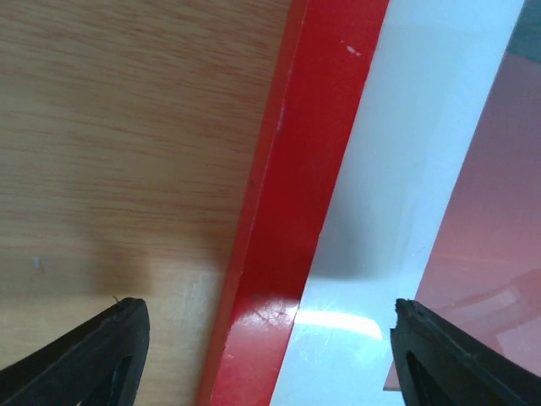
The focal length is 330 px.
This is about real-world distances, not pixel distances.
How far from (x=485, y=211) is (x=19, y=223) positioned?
0.157m

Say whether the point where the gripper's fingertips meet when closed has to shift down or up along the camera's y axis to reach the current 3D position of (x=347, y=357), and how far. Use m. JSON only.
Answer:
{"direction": "down", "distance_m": 0.025}

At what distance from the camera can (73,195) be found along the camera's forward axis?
96 millimetres

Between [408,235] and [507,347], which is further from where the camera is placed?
[507,347]

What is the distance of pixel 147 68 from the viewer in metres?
0.091

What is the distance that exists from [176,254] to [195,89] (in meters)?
0.052

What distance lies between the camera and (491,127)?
0.380 ft

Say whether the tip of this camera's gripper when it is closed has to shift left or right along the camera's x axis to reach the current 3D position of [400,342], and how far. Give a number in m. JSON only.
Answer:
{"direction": "right", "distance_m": 0.038}

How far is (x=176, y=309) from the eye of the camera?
11.2 cm

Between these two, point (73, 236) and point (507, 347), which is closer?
point (73, 236)

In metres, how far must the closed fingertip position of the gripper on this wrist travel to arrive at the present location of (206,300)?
0.028

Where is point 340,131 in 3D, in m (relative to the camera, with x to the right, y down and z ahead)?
(0.018, -0.017, 0.083)

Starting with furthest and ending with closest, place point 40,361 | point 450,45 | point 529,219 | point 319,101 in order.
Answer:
point 529,219 > point 450,45 > point 319,101 > point 40,361

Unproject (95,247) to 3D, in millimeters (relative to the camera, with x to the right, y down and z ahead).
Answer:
(-53, 14, 101)

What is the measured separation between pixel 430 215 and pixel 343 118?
5.6 cm

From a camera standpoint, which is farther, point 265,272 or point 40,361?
point 265,272

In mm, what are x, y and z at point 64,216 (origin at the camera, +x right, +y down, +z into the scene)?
(-60, 5, 97)

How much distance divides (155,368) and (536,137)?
0.162 metres

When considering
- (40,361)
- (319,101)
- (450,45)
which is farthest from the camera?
(450,45)

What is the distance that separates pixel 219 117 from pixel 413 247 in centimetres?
8.0

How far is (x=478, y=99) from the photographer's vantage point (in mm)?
112

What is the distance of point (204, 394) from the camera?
0.110 m

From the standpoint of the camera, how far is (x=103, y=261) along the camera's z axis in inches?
4.04

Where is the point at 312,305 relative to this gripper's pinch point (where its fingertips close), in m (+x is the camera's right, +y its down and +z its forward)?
(0.015, 0.002, 0.019)

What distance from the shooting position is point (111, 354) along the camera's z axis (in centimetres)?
7.9

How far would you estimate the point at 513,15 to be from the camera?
0.351ft
